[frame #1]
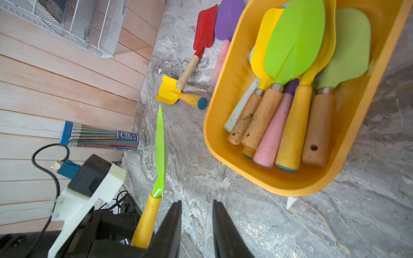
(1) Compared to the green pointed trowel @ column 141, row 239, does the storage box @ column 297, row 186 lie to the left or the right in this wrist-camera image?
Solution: right
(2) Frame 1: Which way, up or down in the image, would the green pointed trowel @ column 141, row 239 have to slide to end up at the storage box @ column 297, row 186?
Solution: up
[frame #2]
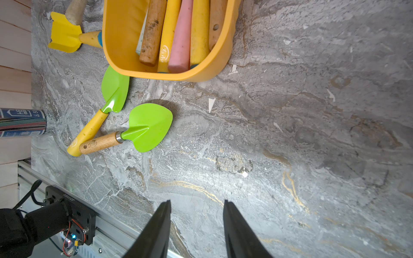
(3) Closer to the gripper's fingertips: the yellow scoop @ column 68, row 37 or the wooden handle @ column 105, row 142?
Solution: the wooden handle
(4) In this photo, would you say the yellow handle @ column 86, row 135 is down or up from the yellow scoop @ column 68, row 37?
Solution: down
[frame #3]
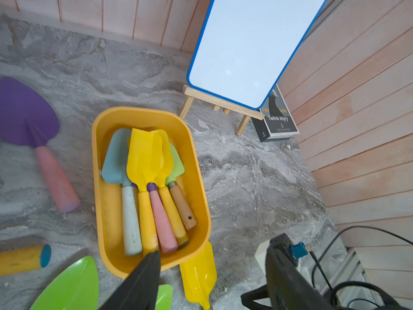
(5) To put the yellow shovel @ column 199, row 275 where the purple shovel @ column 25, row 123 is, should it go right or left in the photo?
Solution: left
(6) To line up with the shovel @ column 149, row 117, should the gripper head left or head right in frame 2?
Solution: left
